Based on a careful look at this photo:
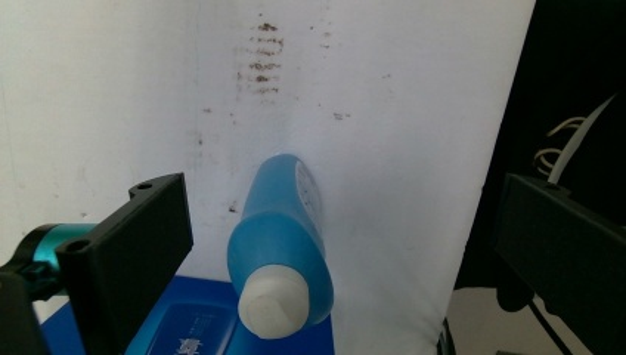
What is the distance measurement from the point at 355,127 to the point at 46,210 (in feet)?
1.075

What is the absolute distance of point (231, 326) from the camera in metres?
0.295

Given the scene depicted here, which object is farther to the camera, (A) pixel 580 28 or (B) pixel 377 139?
(A) pixel 580 28

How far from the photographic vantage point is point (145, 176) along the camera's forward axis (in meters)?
0.322

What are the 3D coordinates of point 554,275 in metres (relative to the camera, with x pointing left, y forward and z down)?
(-0.059, 0.078, 0.024)

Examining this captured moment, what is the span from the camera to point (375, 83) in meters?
0.303

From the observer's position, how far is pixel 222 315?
0.306 metres

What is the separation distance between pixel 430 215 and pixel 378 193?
0.203ft

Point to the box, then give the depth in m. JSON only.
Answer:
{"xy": [198, 326], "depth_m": 0.289}

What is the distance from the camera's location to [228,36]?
289 mm

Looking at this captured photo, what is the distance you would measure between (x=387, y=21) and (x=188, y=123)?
0.685 feet

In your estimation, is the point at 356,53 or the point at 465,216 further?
the point at 465,216

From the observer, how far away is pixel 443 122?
0.314 meters

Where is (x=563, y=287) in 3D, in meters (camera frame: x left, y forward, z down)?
(-0.059, 0.075, 0.026)

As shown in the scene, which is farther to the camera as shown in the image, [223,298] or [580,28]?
[580,28]

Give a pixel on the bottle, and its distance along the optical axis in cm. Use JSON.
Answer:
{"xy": [284, 244], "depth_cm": 16.3}

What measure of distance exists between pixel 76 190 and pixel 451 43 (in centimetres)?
39.5

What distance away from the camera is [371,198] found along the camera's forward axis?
0.333 metres

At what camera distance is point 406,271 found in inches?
14.03
